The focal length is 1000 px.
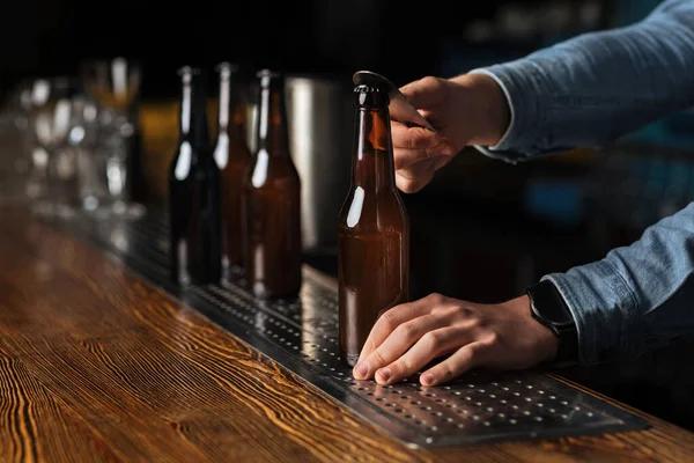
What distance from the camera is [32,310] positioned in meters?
1.27

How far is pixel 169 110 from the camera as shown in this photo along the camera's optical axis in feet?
12.4

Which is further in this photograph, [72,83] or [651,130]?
[651,130]

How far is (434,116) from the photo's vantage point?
1158 mm

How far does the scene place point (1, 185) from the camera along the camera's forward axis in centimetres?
232

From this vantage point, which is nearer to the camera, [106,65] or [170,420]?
[170,420]

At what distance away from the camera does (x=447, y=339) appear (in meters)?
0.90

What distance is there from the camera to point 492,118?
4.12 ft

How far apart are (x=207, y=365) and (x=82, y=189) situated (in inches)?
48.8

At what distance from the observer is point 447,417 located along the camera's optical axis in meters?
0.81

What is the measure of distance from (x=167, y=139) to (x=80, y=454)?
99.3 inches

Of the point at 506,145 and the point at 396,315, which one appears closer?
the point at 396,315

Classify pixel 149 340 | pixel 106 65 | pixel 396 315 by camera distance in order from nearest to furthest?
pixel 396 315
pixel 149 340
pixel 106 65

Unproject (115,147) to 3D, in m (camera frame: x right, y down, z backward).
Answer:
(-0.51, -0.18, -2.17)

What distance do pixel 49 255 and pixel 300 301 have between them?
59 centimetres

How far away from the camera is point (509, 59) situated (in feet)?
12.5

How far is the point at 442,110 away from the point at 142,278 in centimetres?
53

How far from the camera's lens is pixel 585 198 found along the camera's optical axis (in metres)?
3.26

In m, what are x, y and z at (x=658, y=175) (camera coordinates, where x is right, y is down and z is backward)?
(1.02, -0.18, -3.26)

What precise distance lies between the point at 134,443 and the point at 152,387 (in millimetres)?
150

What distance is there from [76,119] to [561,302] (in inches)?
56.7

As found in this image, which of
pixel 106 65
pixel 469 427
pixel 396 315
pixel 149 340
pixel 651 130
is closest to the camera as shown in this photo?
pixel 469 427

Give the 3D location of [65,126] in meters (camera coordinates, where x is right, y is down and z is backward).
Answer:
(-0.61, -0.23, -2.15)
